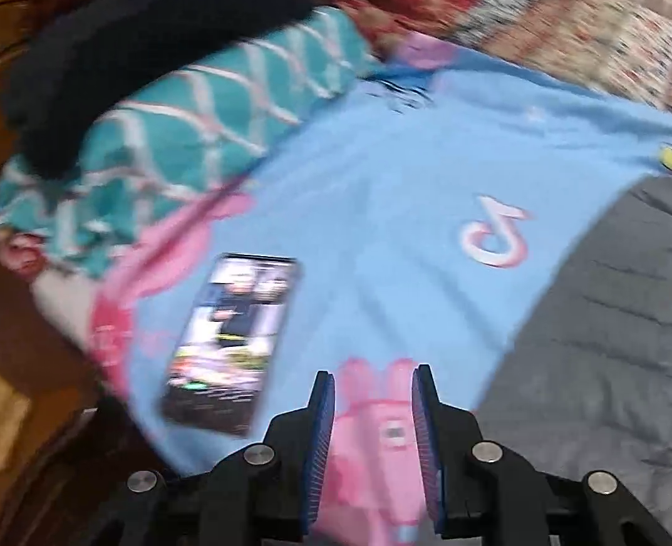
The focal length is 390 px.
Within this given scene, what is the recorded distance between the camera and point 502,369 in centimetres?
25.8

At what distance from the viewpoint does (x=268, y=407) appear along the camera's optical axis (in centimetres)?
25.9

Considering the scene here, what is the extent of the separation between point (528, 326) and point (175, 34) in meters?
0.472

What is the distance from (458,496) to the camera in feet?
0.213

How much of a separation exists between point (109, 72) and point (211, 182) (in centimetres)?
17.6

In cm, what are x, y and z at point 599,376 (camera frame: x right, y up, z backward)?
(19.8, -7.8, -23.5)

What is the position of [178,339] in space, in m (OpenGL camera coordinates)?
(-0.129, -0.053, -0.293)

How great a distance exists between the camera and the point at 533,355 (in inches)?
10.30

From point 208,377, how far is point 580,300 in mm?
315

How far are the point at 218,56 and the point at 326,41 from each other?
7.84 inches

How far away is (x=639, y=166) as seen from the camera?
1.395ft

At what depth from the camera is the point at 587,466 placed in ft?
0.639

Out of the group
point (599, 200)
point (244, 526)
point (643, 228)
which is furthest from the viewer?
point (599, 200)

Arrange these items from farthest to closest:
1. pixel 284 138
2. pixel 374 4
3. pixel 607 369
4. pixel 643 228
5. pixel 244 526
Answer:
pixel 374 4
pixel 284 138
pixel 643 228
pixel 607 369
pixel 244 526

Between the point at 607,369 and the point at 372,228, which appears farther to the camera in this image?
the point at 372,228

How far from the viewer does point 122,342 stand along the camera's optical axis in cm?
29.2

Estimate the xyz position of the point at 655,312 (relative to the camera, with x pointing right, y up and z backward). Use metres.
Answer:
(0.270, -0.032, -0.243)

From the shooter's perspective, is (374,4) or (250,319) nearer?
(250,319)

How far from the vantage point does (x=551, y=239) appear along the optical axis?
34.6cm

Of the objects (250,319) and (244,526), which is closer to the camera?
(244,526)

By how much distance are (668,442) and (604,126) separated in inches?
19.00

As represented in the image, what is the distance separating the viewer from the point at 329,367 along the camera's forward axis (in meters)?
0.276

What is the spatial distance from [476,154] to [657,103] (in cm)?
37.3
